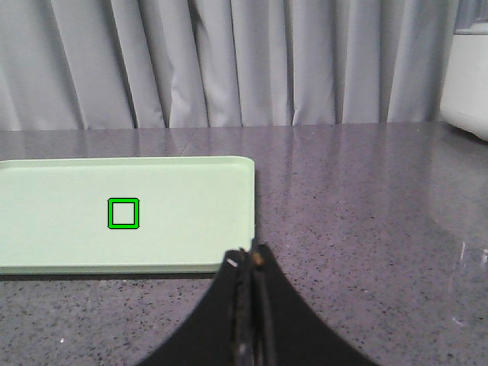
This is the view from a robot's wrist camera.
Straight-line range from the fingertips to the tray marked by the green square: 30.7 cm.
